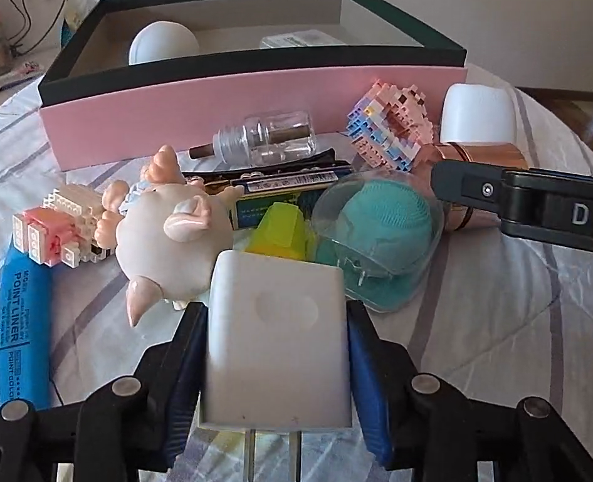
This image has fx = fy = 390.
Work out whether the spot at pixel (573,276) or the spot at pixel (512,403) is the more distant one.
spot at pixel (573,276)
Tell me: the spot at pixel (542,57) or the bed near (499,333), which is nearer the camera?
bed near (499,333)
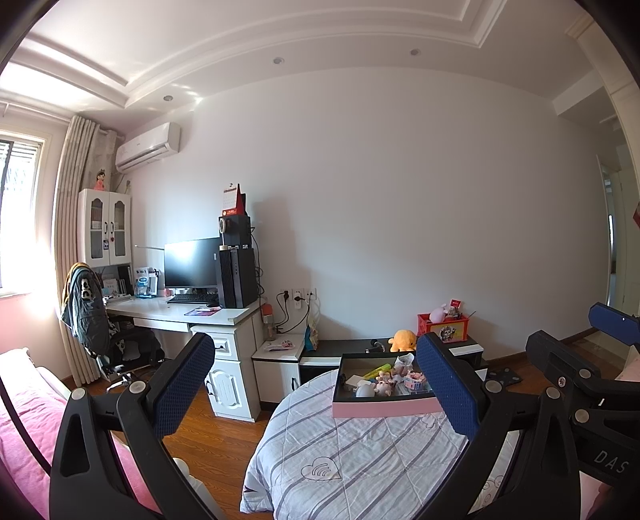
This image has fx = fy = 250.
Work out whether the box near (382,406) or the spot at pixel (449,91) is the more distant one.
spot at pixel (449,91)
Tell me: the spot at pixel (163,282) or the spot at pixel (518,211), which is nearer the camera?
spot at pixel (518,211)
